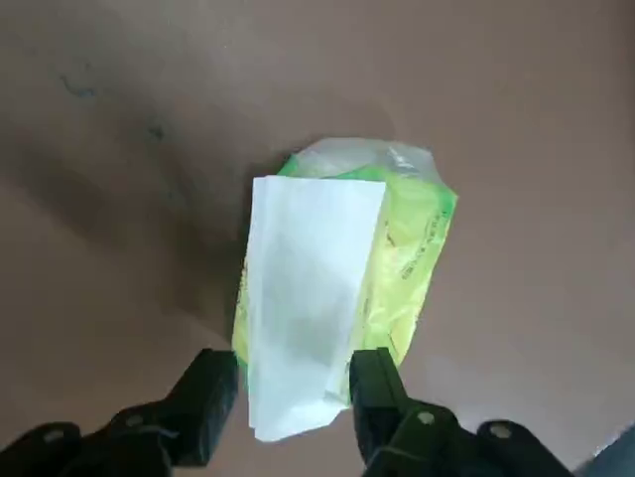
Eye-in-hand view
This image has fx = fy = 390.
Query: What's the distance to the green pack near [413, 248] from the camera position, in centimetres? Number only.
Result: 19
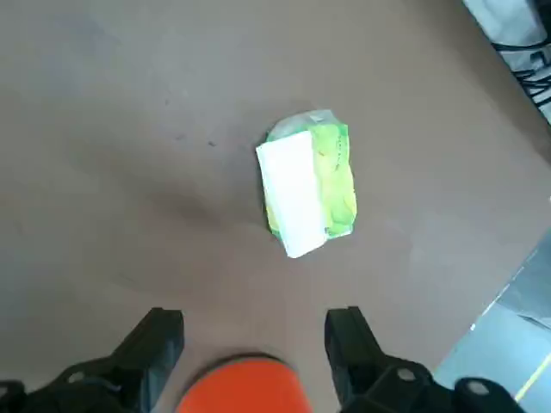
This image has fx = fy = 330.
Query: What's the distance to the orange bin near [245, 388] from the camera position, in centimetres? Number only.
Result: 40
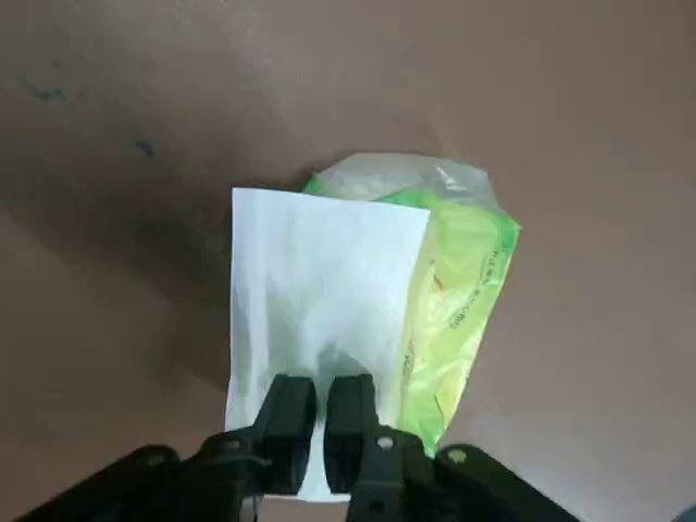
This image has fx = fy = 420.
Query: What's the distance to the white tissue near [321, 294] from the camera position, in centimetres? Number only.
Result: 15
